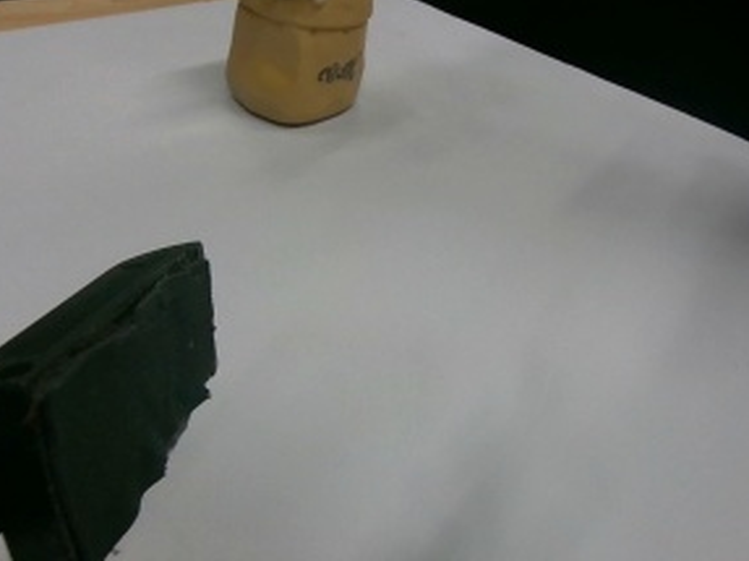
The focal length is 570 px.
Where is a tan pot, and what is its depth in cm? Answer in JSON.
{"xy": [296, 45], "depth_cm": 31.2}
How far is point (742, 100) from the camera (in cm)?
54.6
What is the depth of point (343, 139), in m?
0.343
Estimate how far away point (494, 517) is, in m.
0.182
